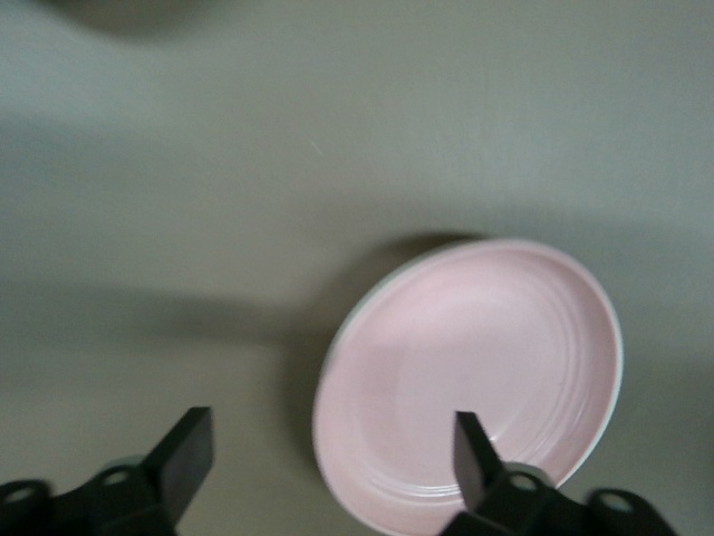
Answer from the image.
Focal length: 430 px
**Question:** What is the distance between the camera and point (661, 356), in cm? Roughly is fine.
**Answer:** Looks like 31 centimeters.

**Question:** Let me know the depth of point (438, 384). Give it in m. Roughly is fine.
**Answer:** It's roughly 0.26 meters from the lens.

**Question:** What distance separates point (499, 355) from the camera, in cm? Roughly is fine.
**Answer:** Point (499, 355) sits about 27 centimeters away.

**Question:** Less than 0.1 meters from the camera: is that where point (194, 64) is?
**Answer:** No.

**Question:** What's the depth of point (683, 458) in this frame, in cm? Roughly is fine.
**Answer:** 33 centimeters.

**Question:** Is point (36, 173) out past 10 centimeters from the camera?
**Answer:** Yes.

